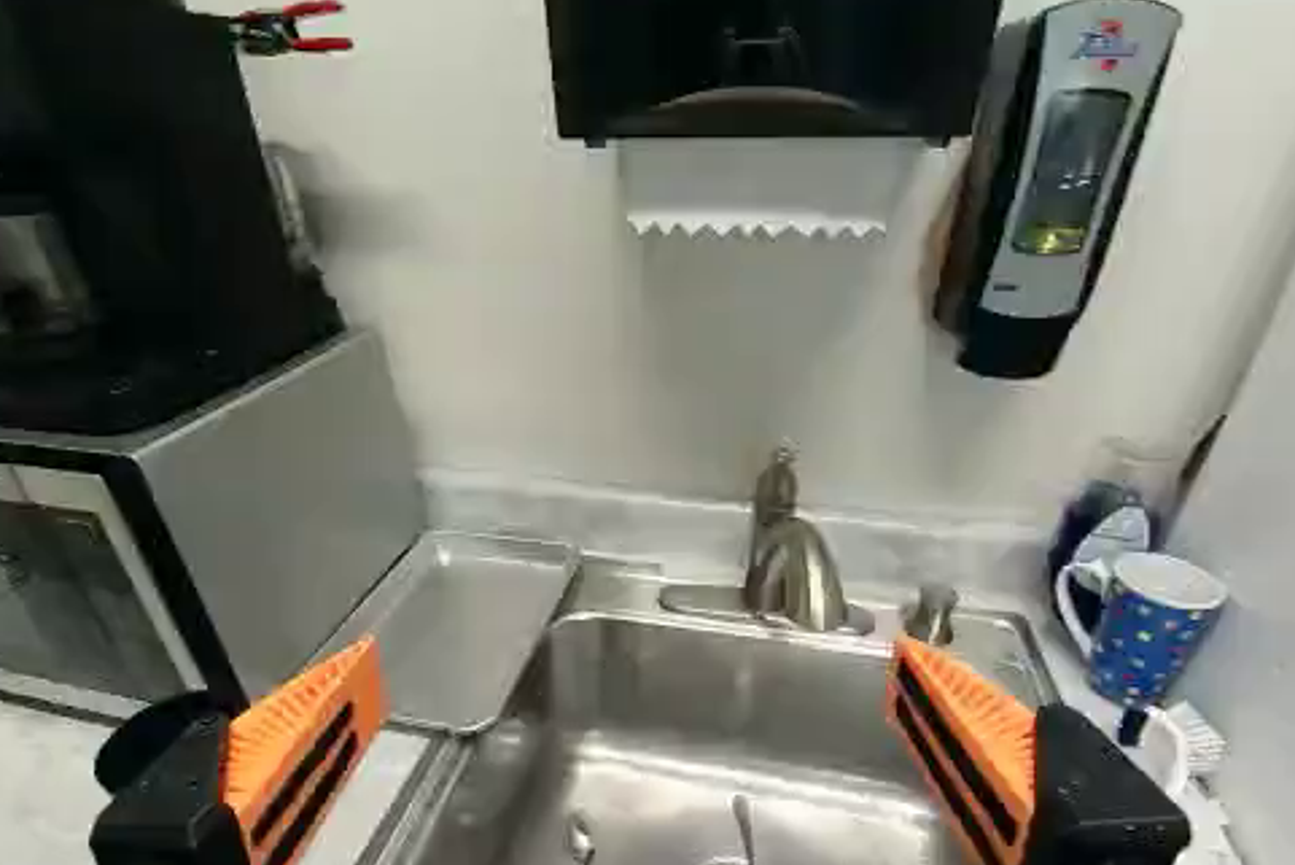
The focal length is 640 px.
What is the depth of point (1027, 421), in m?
0.726
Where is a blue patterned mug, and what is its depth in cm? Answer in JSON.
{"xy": [1164, 602], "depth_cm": 58.8}
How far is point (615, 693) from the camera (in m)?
0.851
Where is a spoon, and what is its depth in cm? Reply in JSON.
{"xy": [580, 842], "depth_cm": 76.5}
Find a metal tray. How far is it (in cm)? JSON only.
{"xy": [459, 613], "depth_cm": 81.0}
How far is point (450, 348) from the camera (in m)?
0.836
